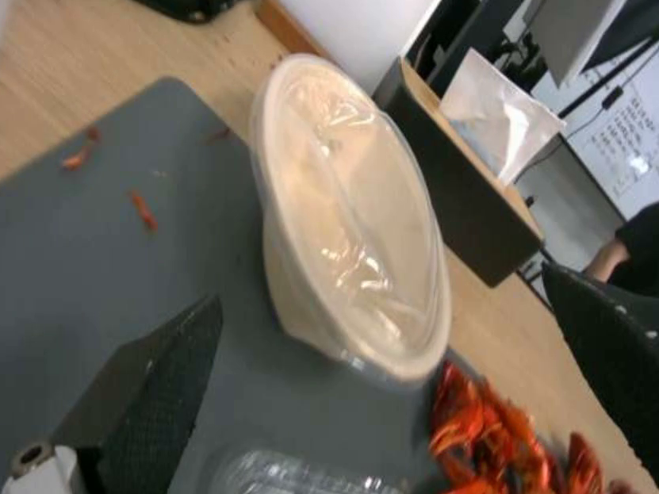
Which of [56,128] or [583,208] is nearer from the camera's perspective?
[56,128]

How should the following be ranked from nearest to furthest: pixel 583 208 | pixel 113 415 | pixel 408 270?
pixel 113 415 → pixel 408 270 → pixel 583 208

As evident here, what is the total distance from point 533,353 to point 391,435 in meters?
0.329

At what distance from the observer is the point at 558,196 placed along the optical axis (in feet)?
8.481

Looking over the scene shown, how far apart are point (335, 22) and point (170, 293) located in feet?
1.108

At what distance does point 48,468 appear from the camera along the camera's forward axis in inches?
2.53

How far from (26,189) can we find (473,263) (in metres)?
0.437

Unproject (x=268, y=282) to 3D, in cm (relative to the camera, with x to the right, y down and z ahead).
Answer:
(-3.7, 1.7, 24.1)

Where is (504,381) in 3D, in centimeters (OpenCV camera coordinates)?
(18.7, 10.7, 40.0)

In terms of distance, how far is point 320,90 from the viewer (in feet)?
0.932

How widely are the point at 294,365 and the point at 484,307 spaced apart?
1.001 ft

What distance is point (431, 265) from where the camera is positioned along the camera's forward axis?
259 mm

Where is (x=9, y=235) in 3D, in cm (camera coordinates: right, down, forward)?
(-13.9, -0.4, 17.3)

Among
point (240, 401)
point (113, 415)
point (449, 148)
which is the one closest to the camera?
point (113, 415)

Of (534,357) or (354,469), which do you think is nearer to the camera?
(354,469)

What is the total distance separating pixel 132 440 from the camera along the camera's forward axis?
2.99 inches

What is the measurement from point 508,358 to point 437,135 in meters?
0.209

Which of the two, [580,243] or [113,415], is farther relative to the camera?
[580,243]

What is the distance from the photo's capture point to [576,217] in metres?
2.621

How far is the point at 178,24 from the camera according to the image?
1.104 ft

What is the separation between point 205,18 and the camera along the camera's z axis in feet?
1.195

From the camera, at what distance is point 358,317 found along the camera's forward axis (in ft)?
0.612

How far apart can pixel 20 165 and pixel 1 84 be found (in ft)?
0.137
